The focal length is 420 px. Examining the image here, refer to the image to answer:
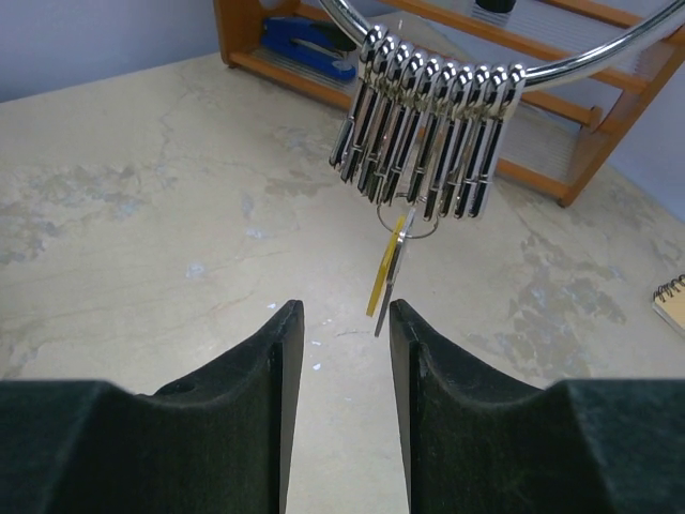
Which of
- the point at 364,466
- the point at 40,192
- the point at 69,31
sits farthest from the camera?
the point at 69,31

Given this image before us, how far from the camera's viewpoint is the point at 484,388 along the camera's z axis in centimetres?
7.3

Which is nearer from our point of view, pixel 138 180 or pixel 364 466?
pixel 364 466

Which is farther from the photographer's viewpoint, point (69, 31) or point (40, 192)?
point (69, 31)

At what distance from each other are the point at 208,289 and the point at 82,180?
0.20 meters

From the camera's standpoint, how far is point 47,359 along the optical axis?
34.1cm

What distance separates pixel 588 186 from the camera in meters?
0.53

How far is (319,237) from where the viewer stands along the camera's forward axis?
17.28 inches

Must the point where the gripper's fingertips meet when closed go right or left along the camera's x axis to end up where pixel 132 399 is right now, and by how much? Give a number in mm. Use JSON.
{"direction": "left", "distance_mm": 19}

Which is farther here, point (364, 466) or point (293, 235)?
point (293, 235)

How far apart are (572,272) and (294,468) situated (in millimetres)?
341

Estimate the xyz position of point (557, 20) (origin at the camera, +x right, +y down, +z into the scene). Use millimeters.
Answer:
(225, -262, 451)

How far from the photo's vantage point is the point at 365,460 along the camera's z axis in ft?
1.06

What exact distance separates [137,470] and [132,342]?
1.178 ft

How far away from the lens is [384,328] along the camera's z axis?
387 mm

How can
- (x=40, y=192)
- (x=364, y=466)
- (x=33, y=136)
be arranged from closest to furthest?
(x=364, y=466)
(x=40, y=192)
(x=33, y=136)

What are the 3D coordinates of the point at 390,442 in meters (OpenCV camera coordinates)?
(0.032, 0.143, 0.332)

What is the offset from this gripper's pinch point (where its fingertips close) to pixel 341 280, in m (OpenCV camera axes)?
(-0.006, 0.001, 0.263)

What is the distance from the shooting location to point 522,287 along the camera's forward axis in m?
0.43

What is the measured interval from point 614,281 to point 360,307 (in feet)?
0.92

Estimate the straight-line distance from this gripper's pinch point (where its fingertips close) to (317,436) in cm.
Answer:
21.8

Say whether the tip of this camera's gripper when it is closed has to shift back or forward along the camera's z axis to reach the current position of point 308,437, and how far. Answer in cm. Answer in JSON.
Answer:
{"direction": "forward", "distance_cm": 17.9}

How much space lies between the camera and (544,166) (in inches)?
20.65

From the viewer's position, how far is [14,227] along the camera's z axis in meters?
0.41

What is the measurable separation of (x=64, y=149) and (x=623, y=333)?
0.63 metres

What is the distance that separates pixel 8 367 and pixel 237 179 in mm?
270

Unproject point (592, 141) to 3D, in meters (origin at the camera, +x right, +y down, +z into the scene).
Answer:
(0.279, -0.139, 0.478)
